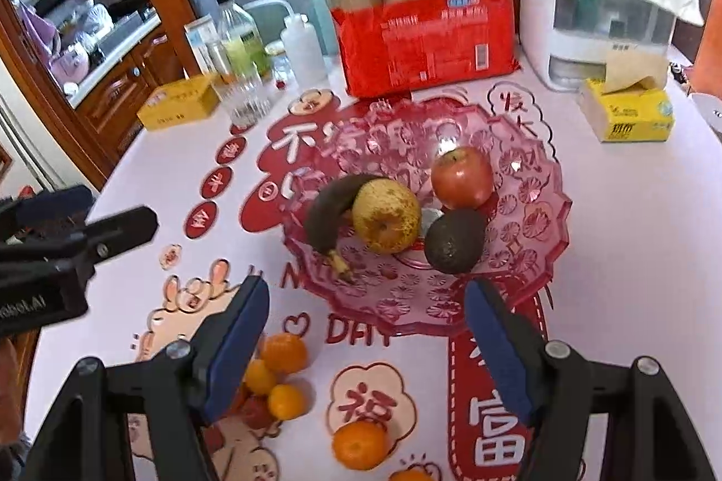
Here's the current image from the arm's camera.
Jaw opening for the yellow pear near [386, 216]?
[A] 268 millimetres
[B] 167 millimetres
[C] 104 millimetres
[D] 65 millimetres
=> [D] 65 millimetres
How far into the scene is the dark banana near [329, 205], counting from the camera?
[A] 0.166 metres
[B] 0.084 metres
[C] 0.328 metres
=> [C] 0.328 metres
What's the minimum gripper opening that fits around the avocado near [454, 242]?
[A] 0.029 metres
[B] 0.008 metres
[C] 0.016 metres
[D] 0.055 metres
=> [D] 0.055 metres
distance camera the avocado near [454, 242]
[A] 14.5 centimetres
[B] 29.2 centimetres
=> [B] 29.2 centimetres
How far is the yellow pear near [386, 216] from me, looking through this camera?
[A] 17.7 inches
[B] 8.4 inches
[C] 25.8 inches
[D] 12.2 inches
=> [D] 12.2 inches
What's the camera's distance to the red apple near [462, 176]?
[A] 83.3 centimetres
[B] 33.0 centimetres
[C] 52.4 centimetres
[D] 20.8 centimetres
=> [B] 33.0 centimetres
